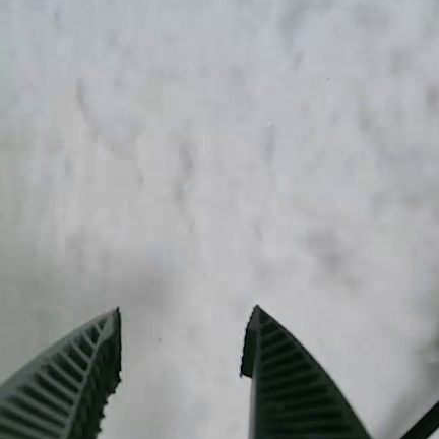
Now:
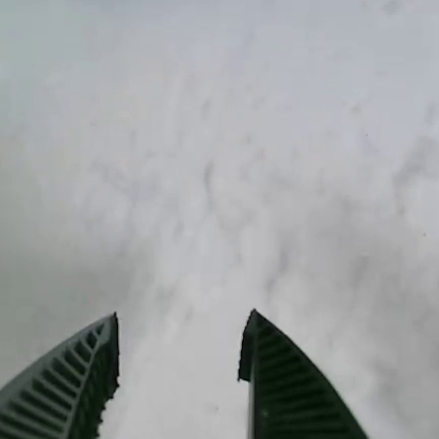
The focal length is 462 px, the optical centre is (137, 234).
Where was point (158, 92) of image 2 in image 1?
[1, 25]
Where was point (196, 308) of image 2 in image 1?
[113, 245]
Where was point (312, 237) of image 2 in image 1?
[210, 126]
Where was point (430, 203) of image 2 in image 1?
[329, 40]
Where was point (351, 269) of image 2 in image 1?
[261, 146]
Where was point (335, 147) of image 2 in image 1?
[208, 15]
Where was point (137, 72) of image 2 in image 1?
out of view
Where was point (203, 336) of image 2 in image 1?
[129, 272]
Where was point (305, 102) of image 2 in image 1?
out of view
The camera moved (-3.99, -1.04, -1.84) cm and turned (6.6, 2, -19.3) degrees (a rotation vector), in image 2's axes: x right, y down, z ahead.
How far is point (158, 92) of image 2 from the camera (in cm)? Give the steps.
In image 1: (1, 25)
Lens distortion: small
Without the rotation = (1, 25) rotated by (-6.6, -2, 19.3) degrees = (56, 50)
Shift in x = 56 - 158 = -102 px
Pixels from centre = 56 - 137 = -81 px
Depth = (focal length * move right - pixels from centre * move ahead) / shift = (462 * (-3.99) - (-81) * (-1.84)) / (-102) = (-1843.38 - 149.04) / (-102) = -1992.42 / (-102) = 19.5 cm
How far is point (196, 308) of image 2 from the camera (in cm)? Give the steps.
In image 1: (113, 245)
Lens distortion: small
Without the rotation = (113, 245) rotated by (-6.6, -2, 19.3) degrees = (86, 286)
Shift in x = 86 - 196 = -110 px
Pixels from centre = 86 - 137 = -51 px
Depth = (focal length * move right - pixels from centre * move ahead) / shift = (462 * (-3.99) - (-51) * (-1.84)) / (-110) = (-1843.38 - 93.84) / (-110) = -1937.22 / (-110) = 17.6 cm
